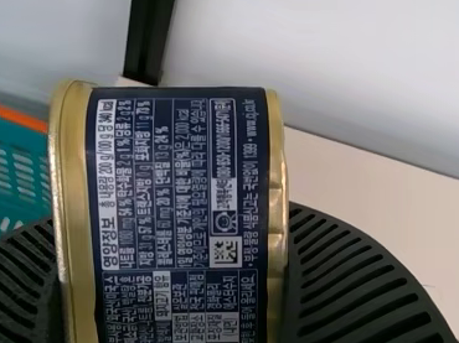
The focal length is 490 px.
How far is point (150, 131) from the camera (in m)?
0.10
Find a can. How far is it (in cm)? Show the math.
Location: (171, 199)
Opposite edges: (60, 275), (285, 260)
Size in pixels = √((285 - 60)² + (275 - 260)²) = 225 px
Physical size ≈ 4.7 cm
Depth = focal length × physical size / size in pixels = 490 × 4.7 / 225 = 10.2 cm
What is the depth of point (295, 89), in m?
0.58
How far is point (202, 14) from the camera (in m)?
0.51
